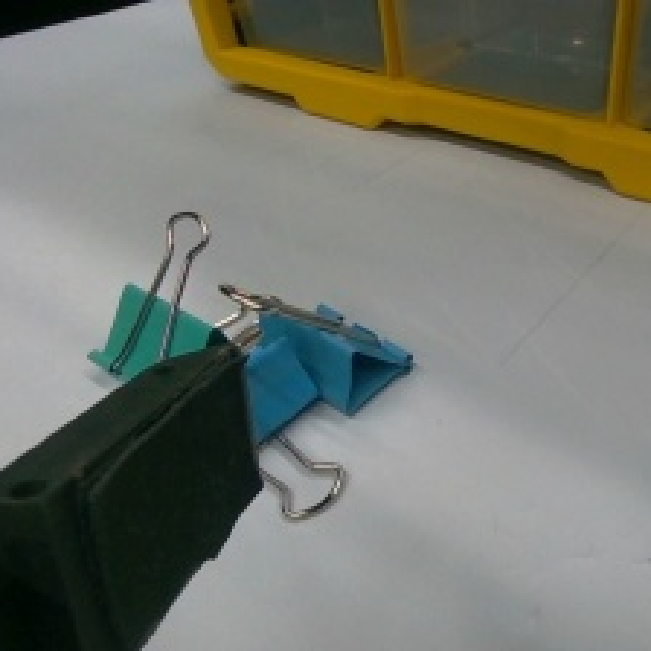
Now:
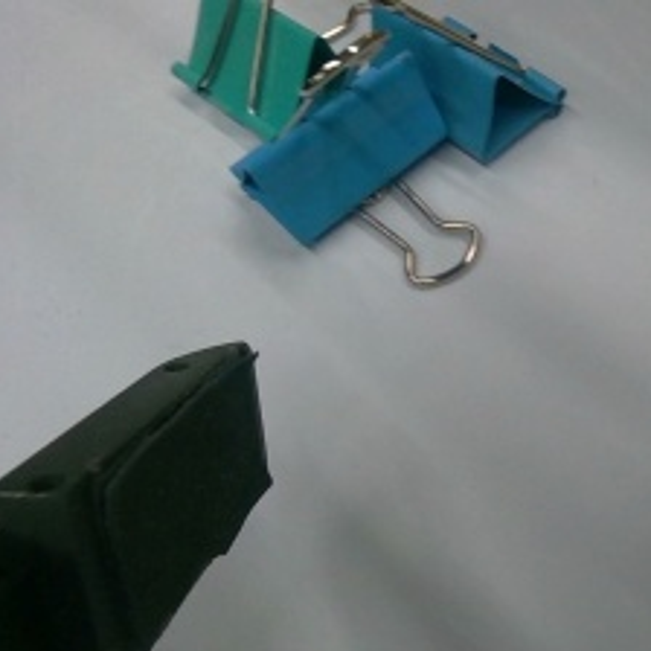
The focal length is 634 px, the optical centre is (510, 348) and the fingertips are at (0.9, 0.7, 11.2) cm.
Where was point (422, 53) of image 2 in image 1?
[295, 337]
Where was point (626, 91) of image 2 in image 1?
[461, 350]
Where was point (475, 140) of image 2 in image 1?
[340, 397]
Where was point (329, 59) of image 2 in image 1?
[222, 343]
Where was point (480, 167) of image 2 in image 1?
[346, 417]
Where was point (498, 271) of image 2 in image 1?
[359, 500]
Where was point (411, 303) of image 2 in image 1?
[285, 533]
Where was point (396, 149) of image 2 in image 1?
[277, 409]
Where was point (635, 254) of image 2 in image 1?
[470, 476]
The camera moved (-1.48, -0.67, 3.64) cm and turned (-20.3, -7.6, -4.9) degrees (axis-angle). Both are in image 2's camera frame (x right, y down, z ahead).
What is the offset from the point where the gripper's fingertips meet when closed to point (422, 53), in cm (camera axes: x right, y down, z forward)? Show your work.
Same point in image 1: (295, 337)
Lens distortion: small
Corrected for the turn = (295, 337) rotated by (20.3, 7.6, 4.9) degrees = (385, 90)
Parallax in x = 385 − 422 = -37 px
Pixels from centre = 385 − 510 = -125 px
Depth = (focal length × move right − pixels from centre × move ahead) / parallax = (634 × (-1.48) − (-125) × 3.64) / (-37) = (-938.32 − (-455)) / (-37) = -483.32 / (-37) = 13.1 cm
Right of the camera = (x − centre x) × depth / focal length = (422 − 510) × 13.1 / 634 = -1.8 cm
Down from the camera = (y − centre y) × depth / focal length = (53 − 348) × 13.1 / 634 = -6.1 cm
From the fingertips = (right, down, depth) − fingertips = (-1.8, -6.1, 13.1) − (0.9, 0.7, 11.2) = (-2.7, -6.8, 1.9) cm
Between the fingers? no
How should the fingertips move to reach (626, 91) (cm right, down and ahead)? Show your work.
Same point in image 1: (461, 350)
Lens distortion: small
Corrected for the turn = (461, 350) rotated by (20.3, 7.6, 4.9) degrees = (556, 115)
Parallax in x = 556 − 626 = -70 px
Pixels from centre = 556 − 510 = 46 px
Depth = (focal length × move right − pixels from centre × move ahead) / parallax = (634 × (-1.48) − 46 × 3.64) / (-70) = (-938.32 − 167.44) / (-70) = -1105.76 / (-70) = 15.8 cm
Right of the camera = (x − centre x) × depth / focal length = (626 − 510) × 15.8 / 634 = 2.9 cm
Down from the camera = (y − centre y) × depth / focal length = (91 − 348) × 15.8 / 634 = -6.4 cm
From the fingertips = (right, down, depth) − fingertips = (2.9, -6.4, 15.8) − (0.9, 0.7, 11.2) = (2.0, -7.1, 4.6) cm
Between the fingers? no
